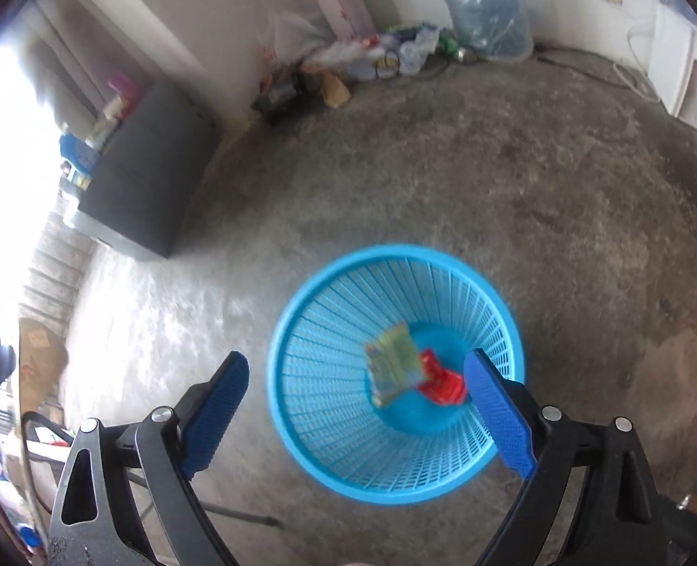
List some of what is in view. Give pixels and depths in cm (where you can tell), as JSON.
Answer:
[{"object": "grey cabinet", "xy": [144, 181], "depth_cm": 73.5}, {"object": "large water jug", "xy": [489, 13]}, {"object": "blue mesh waste basket", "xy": [321, 391]}, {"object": "red wrapper", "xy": [443, 382]}, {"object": "green-yellow wrapper", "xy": [393, 362]}]

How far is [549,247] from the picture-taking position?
0.421 metres

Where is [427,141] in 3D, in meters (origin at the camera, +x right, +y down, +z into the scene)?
(0.184, -0.334, 0.601)

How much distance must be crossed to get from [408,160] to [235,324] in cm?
55.9

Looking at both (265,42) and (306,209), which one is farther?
(265,42)

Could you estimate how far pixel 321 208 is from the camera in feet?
2.150

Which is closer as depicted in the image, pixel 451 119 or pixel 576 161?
pixel 576 161

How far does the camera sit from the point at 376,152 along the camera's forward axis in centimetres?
64.7

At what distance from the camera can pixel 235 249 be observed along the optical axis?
0.737 meters

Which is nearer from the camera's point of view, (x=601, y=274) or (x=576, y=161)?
(x=601, y=274)

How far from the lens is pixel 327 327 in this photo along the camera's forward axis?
14.18 inches

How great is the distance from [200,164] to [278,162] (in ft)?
1.311

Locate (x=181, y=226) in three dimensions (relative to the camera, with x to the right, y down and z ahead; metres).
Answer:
(-0.607, -0.202, 0.906)

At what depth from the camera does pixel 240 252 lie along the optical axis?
726 mm

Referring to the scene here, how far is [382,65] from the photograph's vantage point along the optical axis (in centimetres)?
70.8

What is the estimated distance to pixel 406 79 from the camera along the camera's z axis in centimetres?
71.1

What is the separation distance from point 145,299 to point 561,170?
4.356 feet

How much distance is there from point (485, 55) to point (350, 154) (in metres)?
0.574
